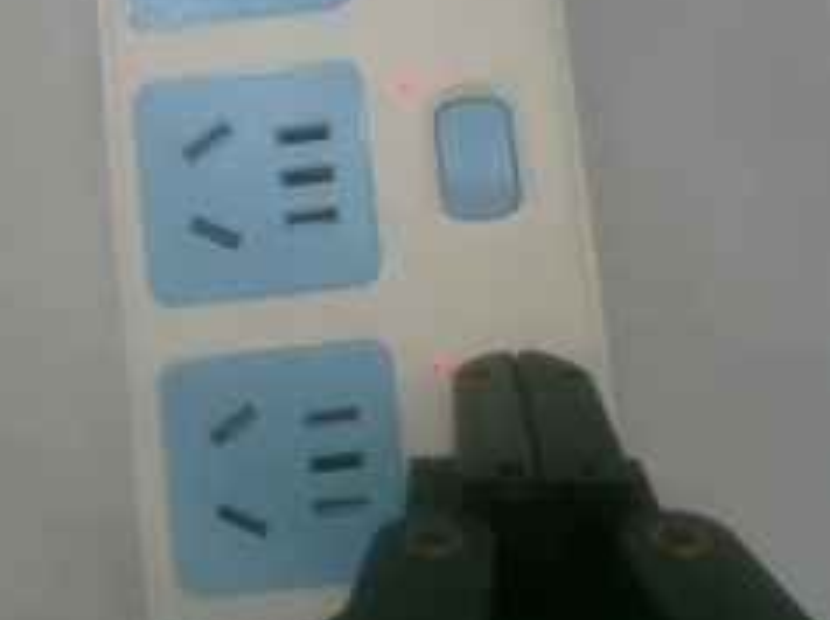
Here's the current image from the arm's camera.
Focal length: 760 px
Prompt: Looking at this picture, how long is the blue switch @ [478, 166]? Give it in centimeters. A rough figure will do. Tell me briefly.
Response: 2cm.

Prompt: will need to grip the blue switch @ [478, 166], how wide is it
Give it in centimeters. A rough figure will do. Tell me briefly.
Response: Probably around 1cm.

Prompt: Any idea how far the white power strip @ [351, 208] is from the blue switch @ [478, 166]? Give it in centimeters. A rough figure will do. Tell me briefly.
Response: Around 2cm.

